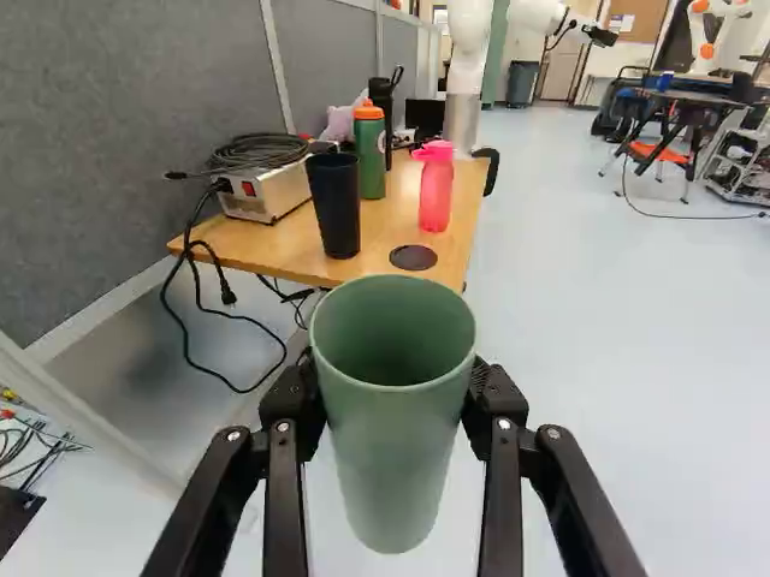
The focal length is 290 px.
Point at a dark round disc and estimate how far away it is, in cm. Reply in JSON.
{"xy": [412, 257], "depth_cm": 55.2}
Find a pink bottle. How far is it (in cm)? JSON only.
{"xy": [436, 194], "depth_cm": 58.7}
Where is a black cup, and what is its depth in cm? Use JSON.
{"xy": [335, 204], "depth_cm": 47.1}
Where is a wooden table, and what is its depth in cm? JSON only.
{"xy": [278, 247], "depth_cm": 57.9}
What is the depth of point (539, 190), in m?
2.79
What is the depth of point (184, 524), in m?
0.09
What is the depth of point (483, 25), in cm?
87.4
